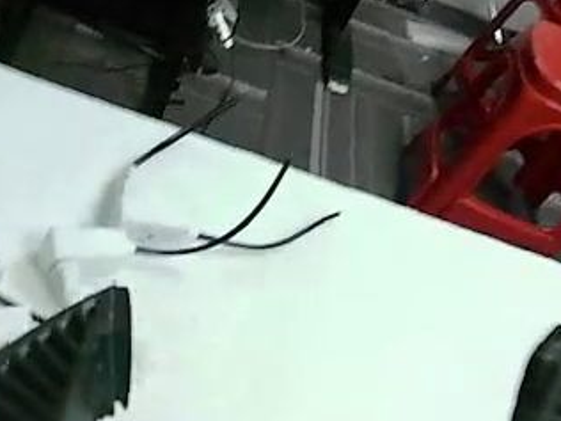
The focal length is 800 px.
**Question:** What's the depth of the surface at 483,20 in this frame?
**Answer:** Measured from the camera, the surface at 483,20 is 233.7cm away.

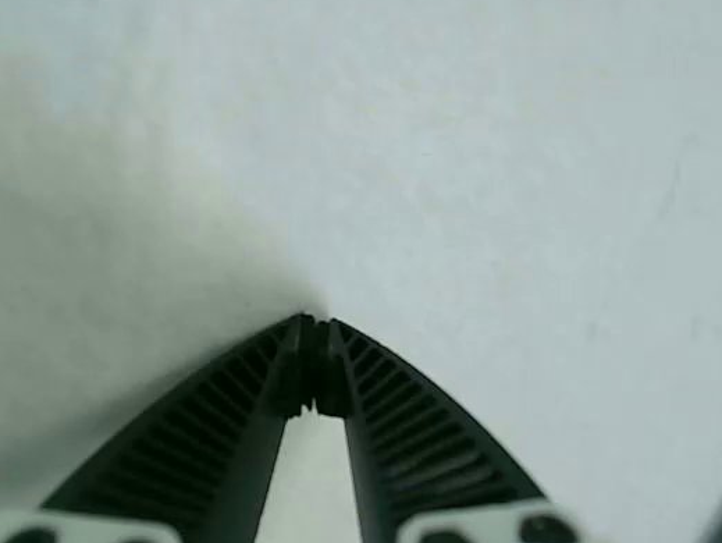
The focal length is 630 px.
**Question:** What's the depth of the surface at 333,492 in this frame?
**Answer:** Measured from the camera, the surface at 333,492 is 16.6cm away.

